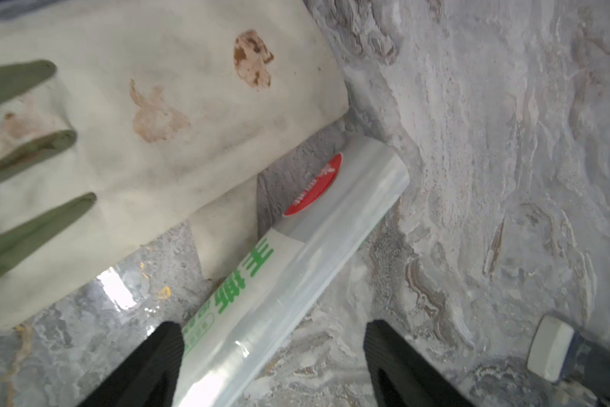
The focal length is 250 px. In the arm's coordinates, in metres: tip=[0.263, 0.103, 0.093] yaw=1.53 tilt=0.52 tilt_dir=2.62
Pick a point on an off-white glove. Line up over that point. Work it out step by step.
Off-white glove: pixel (152, 97)
Where the gripper would land: (254, 294)
Gap right in the image ≈ -0.056 m
Gap up in the image ≈ 0.106 m
Image right, in the arm's axes = (cos(yaw), sin(yaw)) = (cos(1.53), sin(1.53)) = (0.041, 0.999)
Image up, in the arm's axes = (-sin(yaw), cos(yaw)) = (-0.999, 0.041)
Move = gap right · image right + gap up · image up = -0.056 · (0.041, 0.999) + 0.106 · (-0.999, 0.041) = (-0.108, -0.052) m
Goal = tip + move = (0.263, 0.103) + (-0.108, -0.052) = (0.155, 0.051) m
Length of the move = √((-0.108)² + (-0.052)²) = 0.120 m
Already lined up (within 0.02 m)? 0.120 ≥ 0.02, so no
